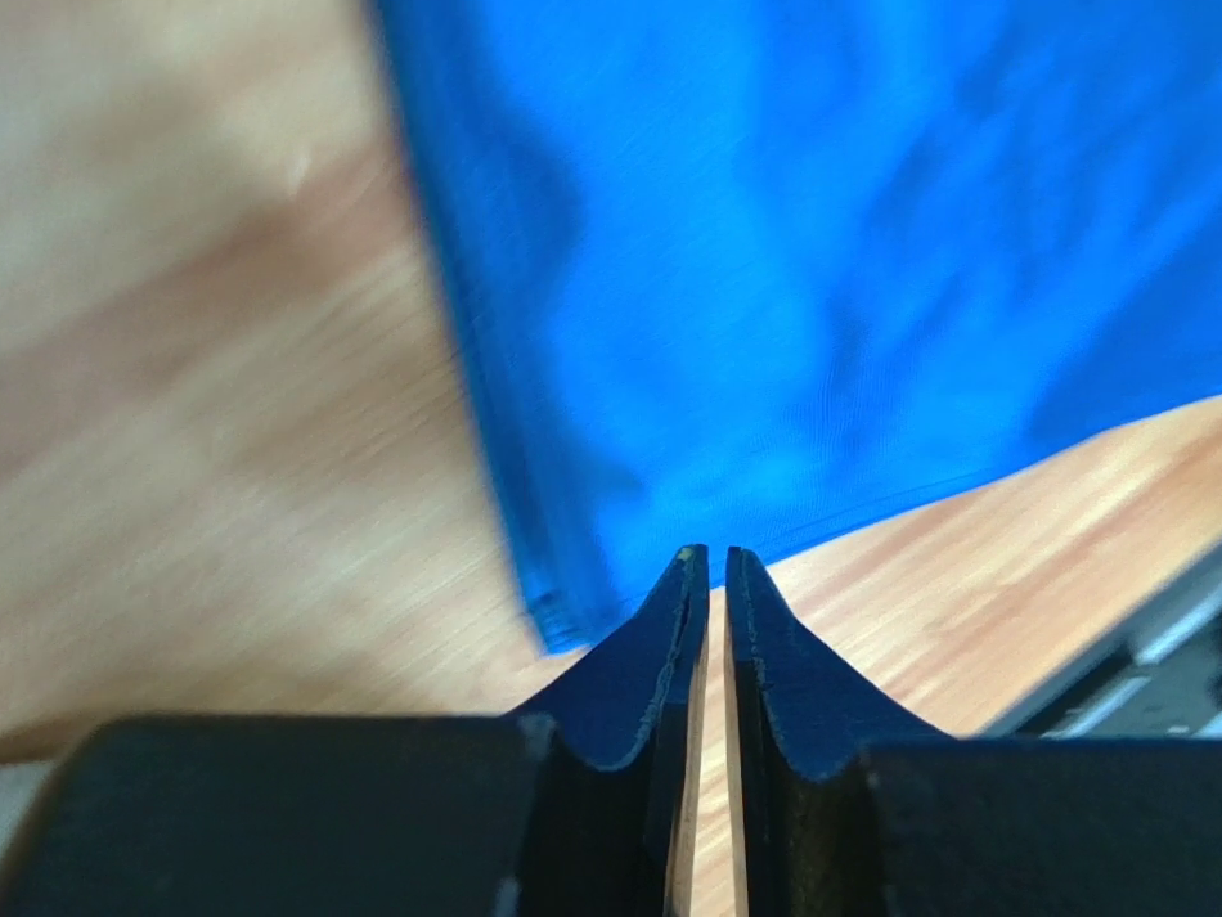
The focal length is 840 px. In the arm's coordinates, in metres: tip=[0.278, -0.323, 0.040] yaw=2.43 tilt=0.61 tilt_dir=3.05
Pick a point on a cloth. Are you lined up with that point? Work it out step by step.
Cloth: at (871, 233)
Spot straight below the gripper: (645, 487)
Gap right in the picture ~ 0.052 m
Gap up in the picture ~ 0.046 m
Picture right, in the arm's axes = (cos(yaw), sin(yaw)) = (cos(2.43), sin(2.43)) = (-0.757, 0.653)
Picture up, in the arm's axes = (-sin(yaw), cos(yaw)) = (-0.653, -0.757)
Move = gap right * picture right + gap up * picture up = 0.052 * (-0.757, 0.653) + 0.046 * (-0.653, -0.757) = (-0.069, -0.001) m
Goal = tip + move = (0.278, -0.323) + (-0.069, -0.001) = (0.209, -0.324) m
Length of the move = sqrt((-0.069)**2 + (-0.001)**2) = 0.069 m
Lined up (within 0.02 m)? 0.069 >= 0.02, so no
